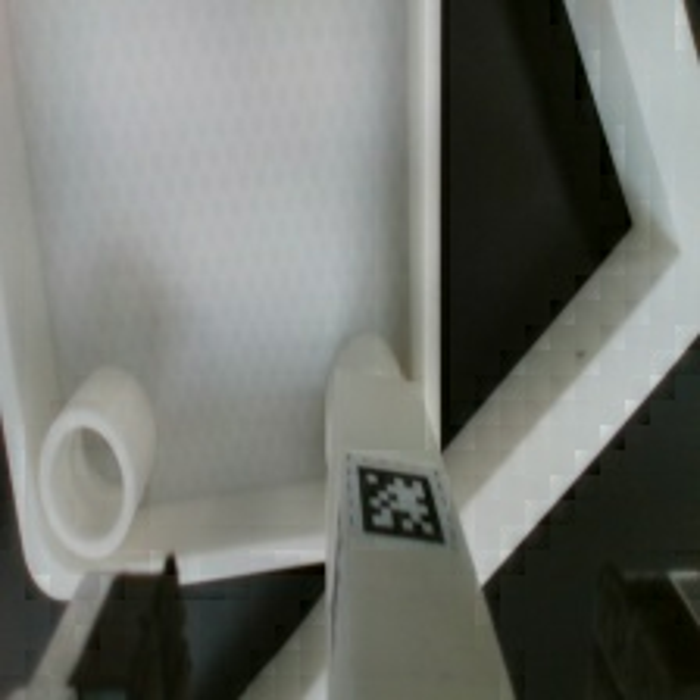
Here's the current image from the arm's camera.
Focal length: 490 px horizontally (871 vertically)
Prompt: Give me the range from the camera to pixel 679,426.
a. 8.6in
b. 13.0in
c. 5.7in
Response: a

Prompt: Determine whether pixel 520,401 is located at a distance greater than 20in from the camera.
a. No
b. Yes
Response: a

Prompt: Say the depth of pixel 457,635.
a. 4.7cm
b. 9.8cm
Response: b

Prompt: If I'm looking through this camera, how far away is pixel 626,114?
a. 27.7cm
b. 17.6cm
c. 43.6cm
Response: b

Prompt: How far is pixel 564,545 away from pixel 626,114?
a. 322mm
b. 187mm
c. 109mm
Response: c

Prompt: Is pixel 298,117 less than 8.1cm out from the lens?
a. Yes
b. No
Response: b

